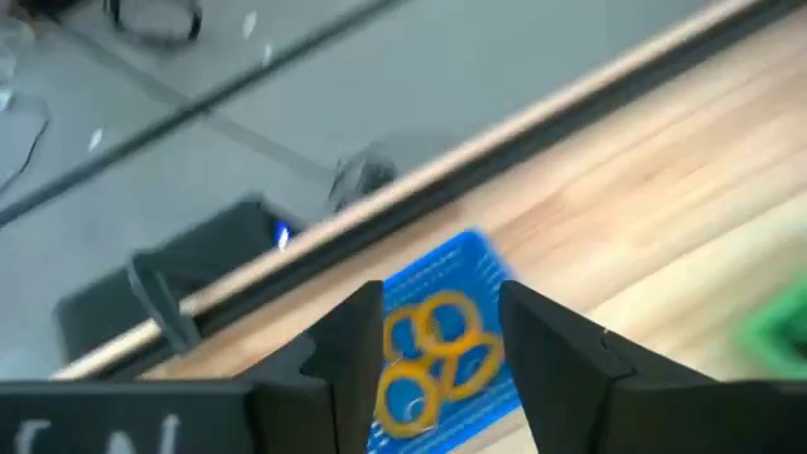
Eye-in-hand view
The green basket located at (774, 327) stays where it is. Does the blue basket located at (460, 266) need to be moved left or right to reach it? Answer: right
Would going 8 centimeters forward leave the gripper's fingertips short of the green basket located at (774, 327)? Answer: yep
